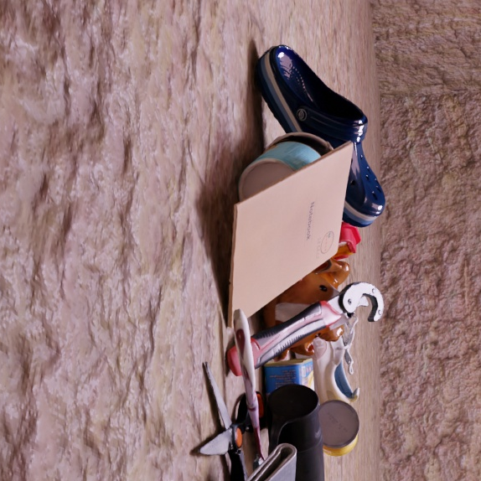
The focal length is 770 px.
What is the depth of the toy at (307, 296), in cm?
100.0
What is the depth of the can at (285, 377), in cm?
99.3
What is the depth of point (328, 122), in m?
0.923
